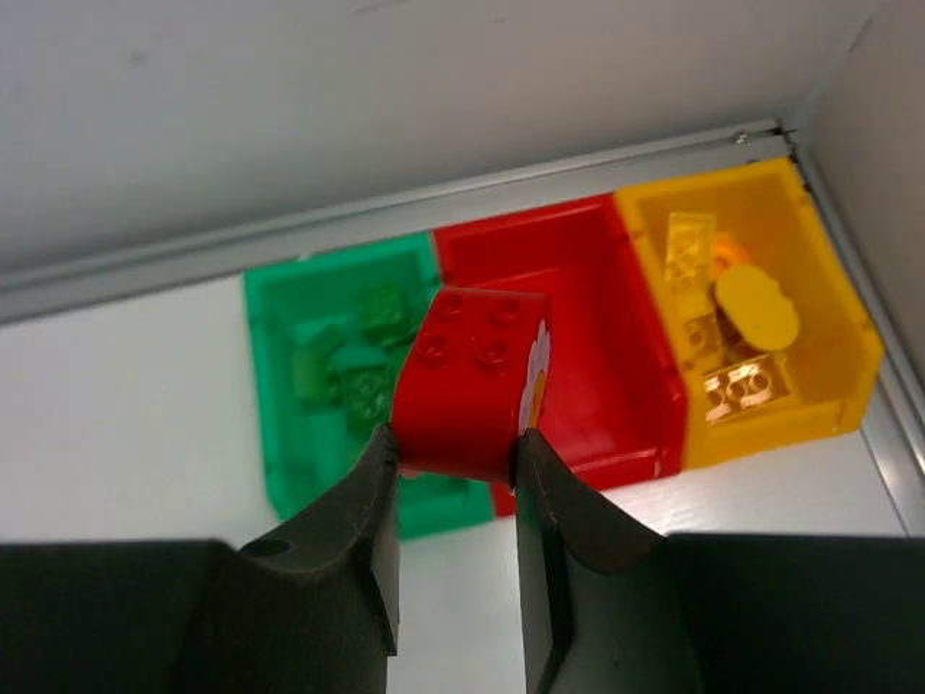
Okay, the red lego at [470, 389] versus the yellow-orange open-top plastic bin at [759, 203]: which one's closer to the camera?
red lego
